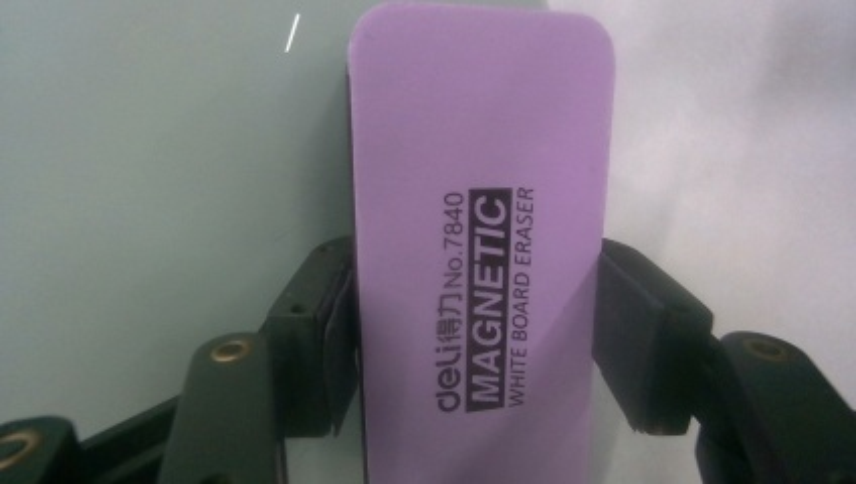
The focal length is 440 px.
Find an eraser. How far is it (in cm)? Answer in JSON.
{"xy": [483, 81], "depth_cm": 7.5}
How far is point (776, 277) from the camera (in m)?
0.150
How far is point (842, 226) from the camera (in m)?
0.156
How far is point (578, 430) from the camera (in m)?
0.087
